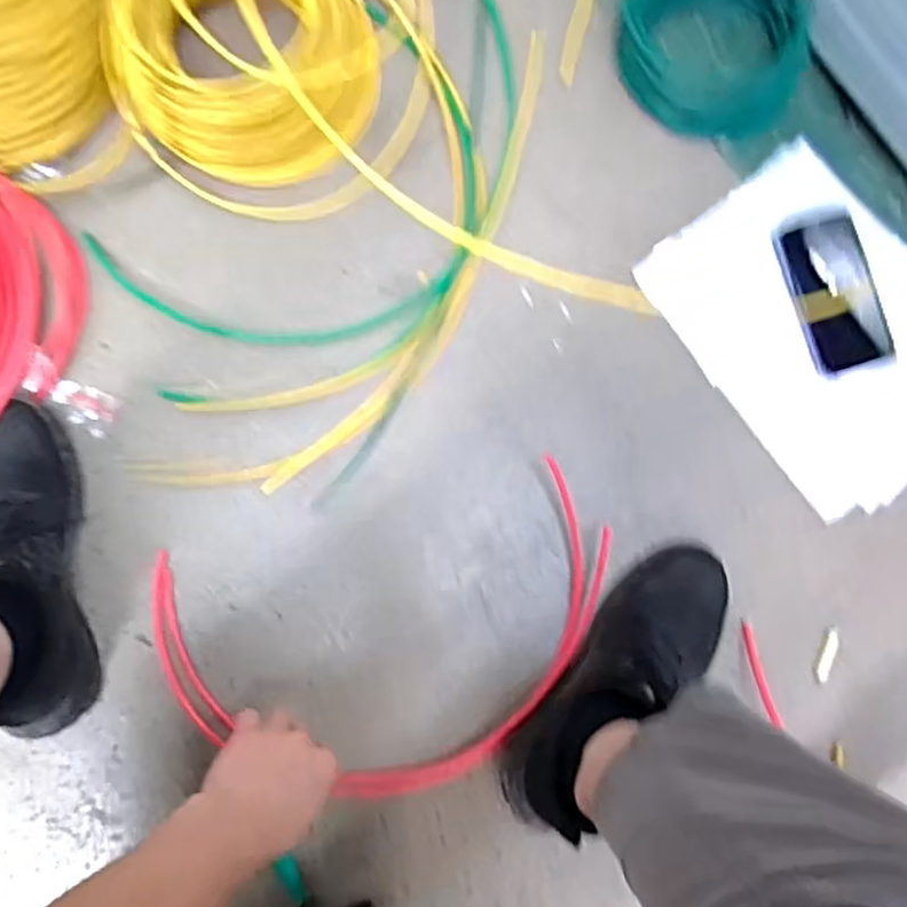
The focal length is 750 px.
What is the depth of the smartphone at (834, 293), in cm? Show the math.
Edges: (806, 216), (859, 368)
Actual size across the line of sight ≈ 15.4 cm
Size in pixels = √((859 − 806)² + (368 − 216)²) = 161 px
Distance from the camera = focal length × actual size / size in pixels = 750 × 15.4 / 161 = 71.7 cm
